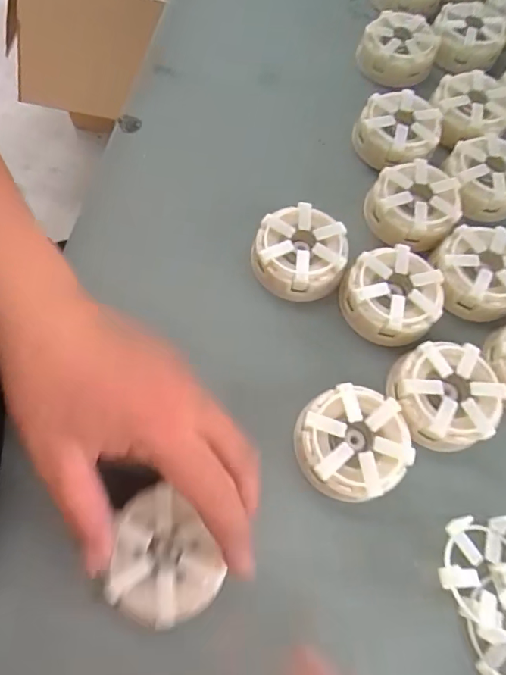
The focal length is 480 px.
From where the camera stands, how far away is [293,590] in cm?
26.3

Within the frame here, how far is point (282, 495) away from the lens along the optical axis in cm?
27.8

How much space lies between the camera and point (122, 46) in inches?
34.10

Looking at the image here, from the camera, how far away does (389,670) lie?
0.252 meters

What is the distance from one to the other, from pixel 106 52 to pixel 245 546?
0.992 metres

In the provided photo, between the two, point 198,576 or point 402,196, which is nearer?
point 198,576

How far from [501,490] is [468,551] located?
45 mm

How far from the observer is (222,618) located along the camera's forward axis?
0.254 meters

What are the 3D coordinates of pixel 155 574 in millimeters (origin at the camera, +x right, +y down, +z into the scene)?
(-48, 115, 235)

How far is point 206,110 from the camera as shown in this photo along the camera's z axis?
0.429m

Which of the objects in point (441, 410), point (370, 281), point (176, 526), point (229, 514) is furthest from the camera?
point (370, 281)

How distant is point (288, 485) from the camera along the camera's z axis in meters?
0.281

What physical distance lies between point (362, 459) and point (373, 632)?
8.9 cm

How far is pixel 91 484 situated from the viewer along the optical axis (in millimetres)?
223

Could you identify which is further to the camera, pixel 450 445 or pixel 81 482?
pixel 450 445

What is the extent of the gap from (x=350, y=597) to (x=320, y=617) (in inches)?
0.75

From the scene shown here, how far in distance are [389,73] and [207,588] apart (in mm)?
382

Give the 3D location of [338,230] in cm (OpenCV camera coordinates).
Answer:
(5.6, -7.0, 31.1)

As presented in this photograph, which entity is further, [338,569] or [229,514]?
[338,569]

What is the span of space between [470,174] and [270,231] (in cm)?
14.7

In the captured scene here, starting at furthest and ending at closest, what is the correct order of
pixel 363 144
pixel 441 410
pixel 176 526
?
1. pixel 363 144
2. pixel 441 410
3. pixel 176 526

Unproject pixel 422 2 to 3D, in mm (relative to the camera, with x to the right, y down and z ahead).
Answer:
(144, -286, 402)

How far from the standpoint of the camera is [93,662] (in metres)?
0.240
